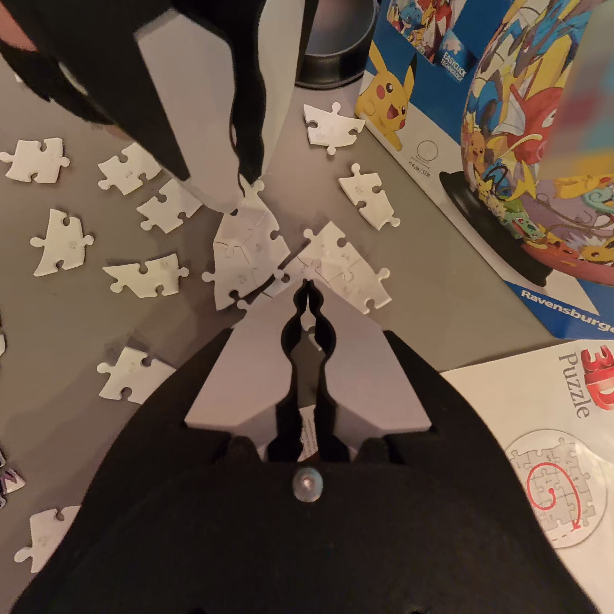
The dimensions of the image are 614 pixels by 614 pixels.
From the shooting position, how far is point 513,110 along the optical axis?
0.101 metres

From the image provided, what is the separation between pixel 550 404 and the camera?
0.497ft

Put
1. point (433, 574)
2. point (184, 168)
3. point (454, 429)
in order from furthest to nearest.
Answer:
point (184, 168) > point (454, 429) > point (433, 574)

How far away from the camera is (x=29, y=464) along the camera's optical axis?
13.9cm

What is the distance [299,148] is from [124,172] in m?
0.109

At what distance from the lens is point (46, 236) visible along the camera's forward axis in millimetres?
152

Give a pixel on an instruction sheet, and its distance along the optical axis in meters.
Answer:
(531, 432), 0.149 meters

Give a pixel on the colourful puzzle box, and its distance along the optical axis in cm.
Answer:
(498, 133), 11.0 cm

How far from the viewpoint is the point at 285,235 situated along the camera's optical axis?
160 mm

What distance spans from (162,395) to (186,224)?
0.120m

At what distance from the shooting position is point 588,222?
0.105 metres

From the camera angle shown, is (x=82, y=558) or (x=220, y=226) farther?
(x=220, y=226)

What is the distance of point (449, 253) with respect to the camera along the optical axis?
0.531 feet

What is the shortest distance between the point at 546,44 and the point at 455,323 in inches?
4.76

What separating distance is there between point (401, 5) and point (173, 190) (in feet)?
0.468

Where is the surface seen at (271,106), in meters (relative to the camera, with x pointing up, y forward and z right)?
(0.082, 0.105, -0.015)

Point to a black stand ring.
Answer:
(332, 50)

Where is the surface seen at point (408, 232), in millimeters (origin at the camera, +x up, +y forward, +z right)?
(47, 162, 64)

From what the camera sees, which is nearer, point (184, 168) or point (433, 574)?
point (433, 574)

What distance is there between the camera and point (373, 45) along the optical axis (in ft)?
0.419
